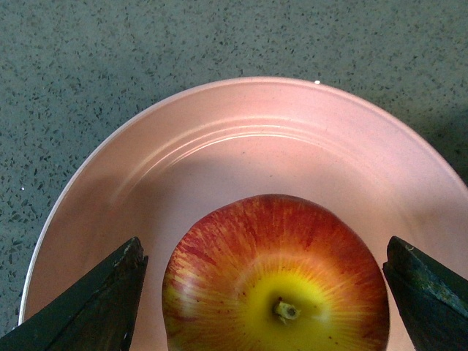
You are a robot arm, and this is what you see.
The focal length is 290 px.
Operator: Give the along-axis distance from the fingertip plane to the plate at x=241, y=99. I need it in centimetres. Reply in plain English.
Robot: I'd say 7.5 centimetres.
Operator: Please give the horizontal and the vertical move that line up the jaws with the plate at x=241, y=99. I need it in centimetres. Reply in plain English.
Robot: Move 0.5 centimetres left and 3.0 centimetres up.
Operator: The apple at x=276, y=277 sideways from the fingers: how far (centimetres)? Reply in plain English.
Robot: Best guess: 0.3 centimetres right.
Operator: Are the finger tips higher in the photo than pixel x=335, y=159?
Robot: No.
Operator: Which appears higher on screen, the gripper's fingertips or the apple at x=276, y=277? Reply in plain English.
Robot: In the image, the gripper's fingertips appear higher than the apple at x=276, y=277.
